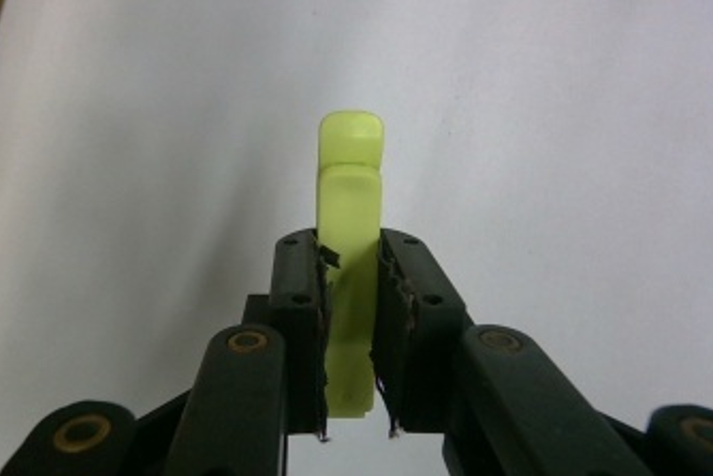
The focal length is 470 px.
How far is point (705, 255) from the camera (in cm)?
17.6
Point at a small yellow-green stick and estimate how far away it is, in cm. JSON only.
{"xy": [351, 135], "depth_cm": 8.0}
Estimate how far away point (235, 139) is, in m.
0.18
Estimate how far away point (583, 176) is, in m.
0.17
